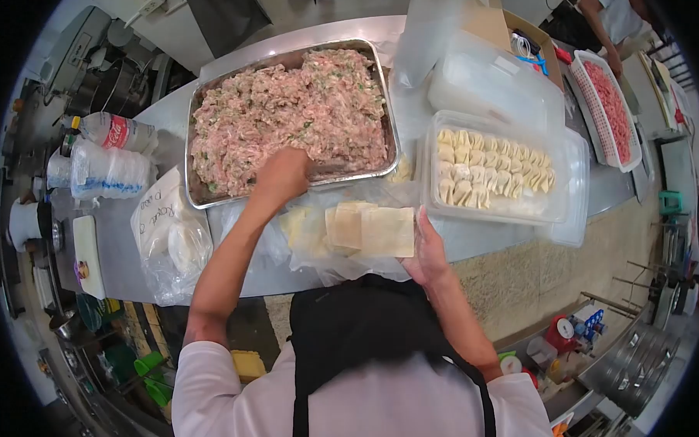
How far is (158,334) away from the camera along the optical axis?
1.561 metres

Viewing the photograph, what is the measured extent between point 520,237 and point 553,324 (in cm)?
143.7

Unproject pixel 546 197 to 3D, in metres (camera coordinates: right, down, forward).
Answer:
(0.423, -0.044, 0.378)

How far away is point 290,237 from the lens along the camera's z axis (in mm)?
508

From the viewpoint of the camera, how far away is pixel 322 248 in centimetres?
51.1

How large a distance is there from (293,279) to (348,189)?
0.785 ft

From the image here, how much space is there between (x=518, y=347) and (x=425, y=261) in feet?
5.694

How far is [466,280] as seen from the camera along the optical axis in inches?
55.44

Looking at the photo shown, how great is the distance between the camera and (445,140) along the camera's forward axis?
0.368 m

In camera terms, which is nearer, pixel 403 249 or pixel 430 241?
pixel 430 241

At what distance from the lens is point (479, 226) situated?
1.658 ft

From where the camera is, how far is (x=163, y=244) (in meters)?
0.465

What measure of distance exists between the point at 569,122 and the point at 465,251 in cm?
62.2

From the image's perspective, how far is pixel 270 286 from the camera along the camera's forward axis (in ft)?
1.769

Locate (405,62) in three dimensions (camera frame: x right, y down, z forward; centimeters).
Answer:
(11.8, -33.2, 41.5)

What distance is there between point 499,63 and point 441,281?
1.601 ft

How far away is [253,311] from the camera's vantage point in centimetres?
141.3

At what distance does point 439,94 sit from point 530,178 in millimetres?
256

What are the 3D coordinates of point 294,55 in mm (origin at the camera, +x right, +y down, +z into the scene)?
(-138, -401, 475)
